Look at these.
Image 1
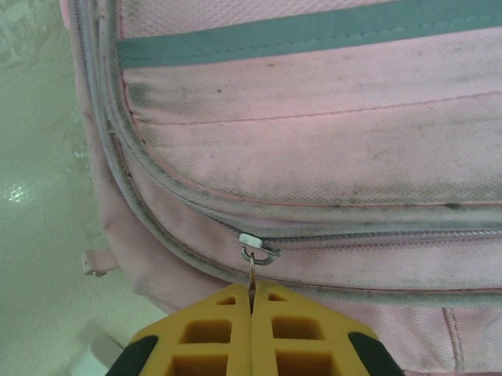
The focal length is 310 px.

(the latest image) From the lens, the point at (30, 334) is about 18 cm away.
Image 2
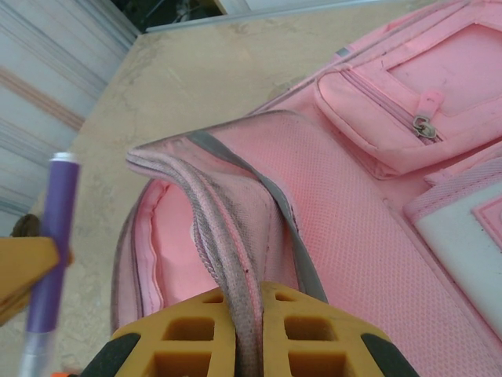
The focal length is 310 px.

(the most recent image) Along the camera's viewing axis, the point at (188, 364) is 6 cm out.
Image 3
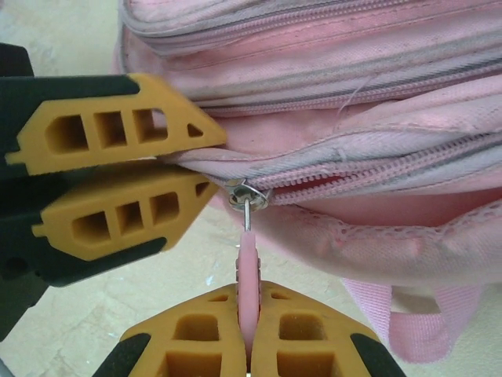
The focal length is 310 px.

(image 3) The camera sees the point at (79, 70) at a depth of 37 cm.
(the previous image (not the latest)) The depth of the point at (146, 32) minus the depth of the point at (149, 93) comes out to 13 cm.
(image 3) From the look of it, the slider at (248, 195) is 10 cm from the camera.
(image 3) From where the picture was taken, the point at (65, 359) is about 29 cm away.
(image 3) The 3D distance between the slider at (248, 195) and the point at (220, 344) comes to 5 cm.
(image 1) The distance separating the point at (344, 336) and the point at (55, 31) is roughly 25 cm.
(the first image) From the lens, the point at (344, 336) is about 6 cm away.
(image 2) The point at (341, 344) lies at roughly 6 cm from the camera.
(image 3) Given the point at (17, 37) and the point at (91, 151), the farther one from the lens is the point at (17, 37).
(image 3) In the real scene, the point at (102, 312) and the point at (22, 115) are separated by 25 cm, point to point.
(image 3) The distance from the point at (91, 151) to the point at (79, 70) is 36 cm.
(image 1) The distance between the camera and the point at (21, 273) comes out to 18 cm.
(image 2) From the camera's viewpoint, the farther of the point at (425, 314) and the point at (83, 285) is the point at (83, 285).
